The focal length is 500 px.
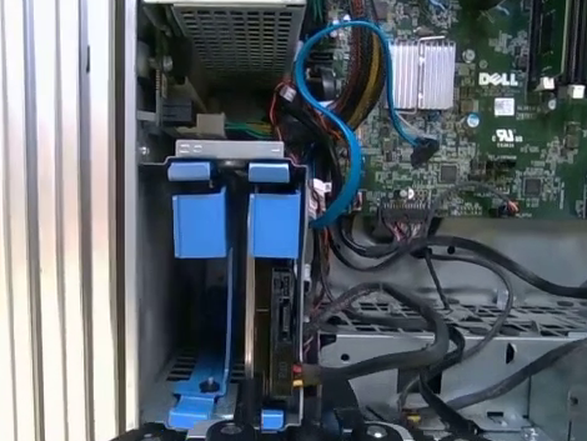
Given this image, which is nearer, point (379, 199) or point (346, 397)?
point (346, 397)

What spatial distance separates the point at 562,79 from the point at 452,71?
2.71 inches

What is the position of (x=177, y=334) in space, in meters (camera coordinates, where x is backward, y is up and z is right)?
(-0.295, -0.070, -0.071)

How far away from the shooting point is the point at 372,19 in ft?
0.868

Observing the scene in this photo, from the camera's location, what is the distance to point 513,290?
14.18 inches

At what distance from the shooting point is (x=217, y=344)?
30.9cm

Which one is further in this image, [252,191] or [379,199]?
[379,199]

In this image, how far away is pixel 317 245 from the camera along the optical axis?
279mm

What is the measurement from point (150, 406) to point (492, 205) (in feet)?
0.848

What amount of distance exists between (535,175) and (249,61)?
8.34 inches

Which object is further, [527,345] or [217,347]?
[217,347]

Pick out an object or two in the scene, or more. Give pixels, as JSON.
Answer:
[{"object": "blue cable", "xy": [355, 165]}]

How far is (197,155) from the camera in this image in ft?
0.658

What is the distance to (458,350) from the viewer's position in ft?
0.878

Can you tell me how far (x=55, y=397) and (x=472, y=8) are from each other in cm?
40.7

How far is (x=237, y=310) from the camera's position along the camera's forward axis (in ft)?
0.781

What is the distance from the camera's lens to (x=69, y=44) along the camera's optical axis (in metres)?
0.349

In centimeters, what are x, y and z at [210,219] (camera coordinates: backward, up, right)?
(-20.2, 0.0, -3.4)
